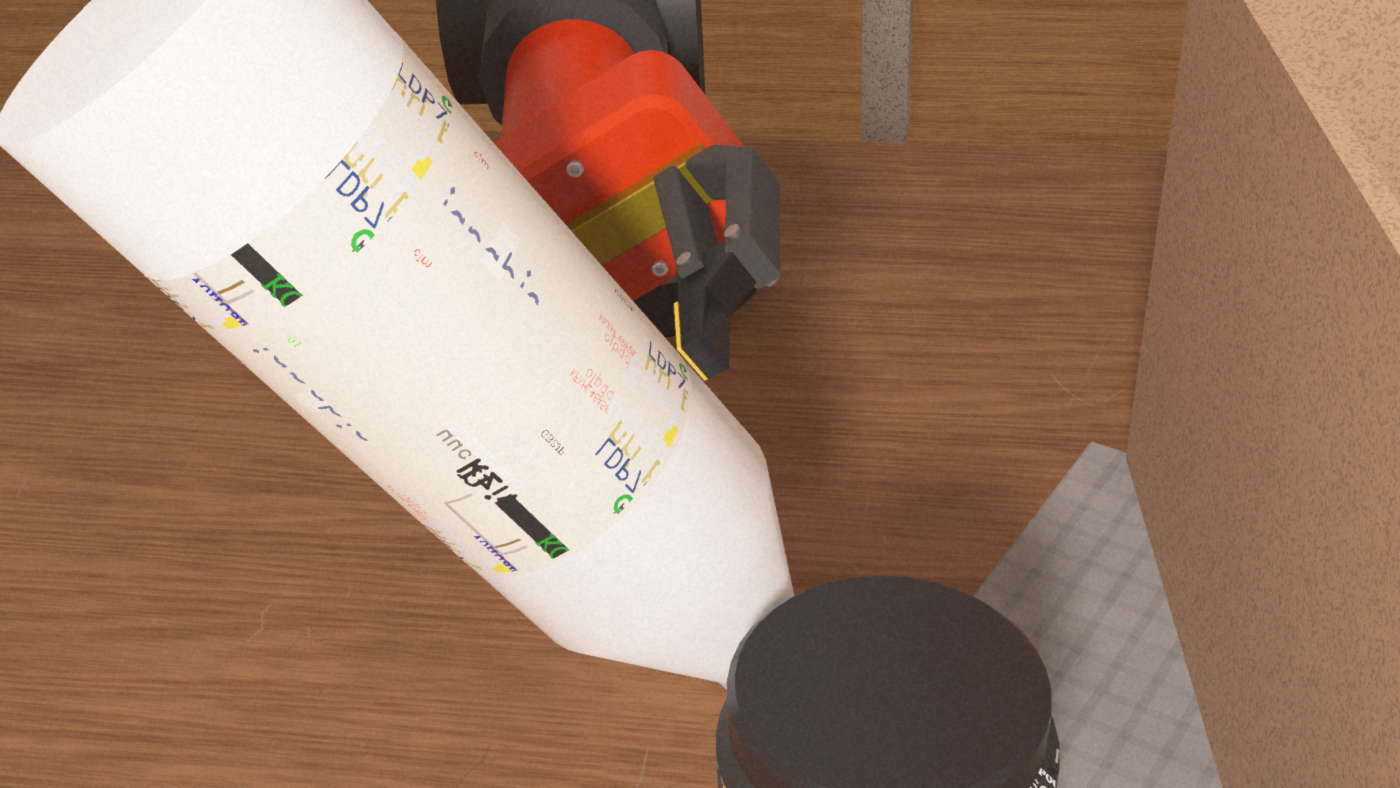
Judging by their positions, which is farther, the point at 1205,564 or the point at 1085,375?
the point at 1085,375

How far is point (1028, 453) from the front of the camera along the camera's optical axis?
2.188 ft

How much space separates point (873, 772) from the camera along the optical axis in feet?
1.183

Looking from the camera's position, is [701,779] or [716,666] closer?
[716,666]

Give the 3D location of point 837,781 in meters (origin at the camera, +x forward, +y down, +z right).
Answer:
(0.359, 0.085, 0.030)

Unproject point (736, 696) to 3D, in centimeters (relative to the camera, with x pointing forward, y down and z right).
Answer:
(38.1, 7.0, 0.8)

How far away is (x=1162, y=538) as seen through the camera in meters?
0.600

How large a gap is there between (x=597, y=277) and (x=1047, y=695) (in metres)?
0.143

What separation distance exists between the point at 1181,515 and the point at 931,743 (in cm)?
23.7

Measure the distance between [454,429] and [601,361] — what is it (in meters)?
0.038

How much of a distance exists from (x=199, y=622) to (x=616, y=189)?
0.252m

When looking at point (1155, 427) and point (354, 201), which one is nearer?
point (354, 201)

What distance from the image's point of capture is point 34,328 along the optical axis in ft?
2.553

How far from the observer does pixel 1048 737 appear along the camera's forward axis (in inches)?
14.98

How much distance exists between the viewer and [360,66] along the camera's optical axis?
1.092 ft

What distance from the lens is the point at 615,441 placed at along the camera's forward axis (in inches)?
15.01

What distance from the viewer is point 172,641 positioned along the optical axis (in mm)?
600
